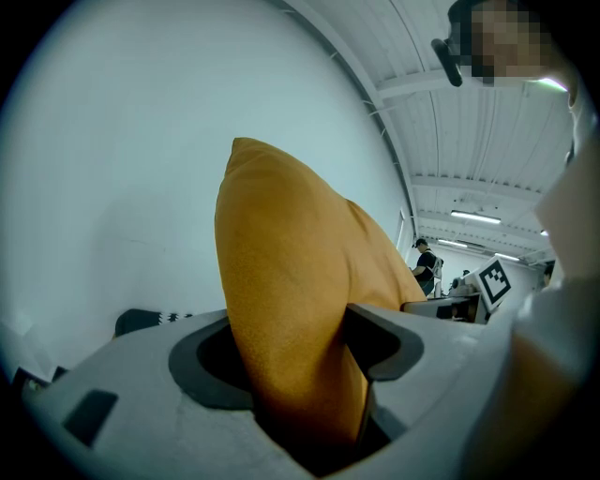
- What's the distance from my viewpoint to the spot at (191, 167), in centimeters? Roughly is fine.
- 43 centimeters
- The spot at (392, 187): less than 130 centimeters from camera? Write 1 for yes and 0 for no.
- 0
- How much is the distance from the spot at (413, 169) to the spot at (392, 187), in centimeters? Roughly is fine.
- 65 centimeters
